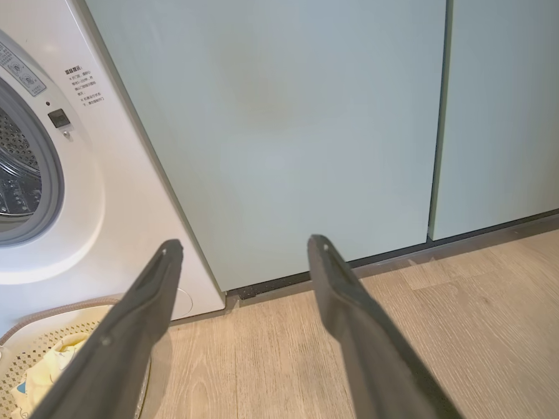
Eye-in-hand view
Which one is more distant from the lens: the washing machine @ x=117, y=233 or the point at x=368, y=64? I think the washing machine @ x=117, y=233.
Answer this for the image: the point at x=149, y=186 closer to the camera than the point at x=134, y=368? Return a boolean. false
Work out how far the washing machine @ x=117, y=233 is from the point at x=451, y=215. That's roughly 58.4 centimeters.
How far away does the point at x=220, y=75 sit from the point where this was shot? 37.1 centimeters from the camera.
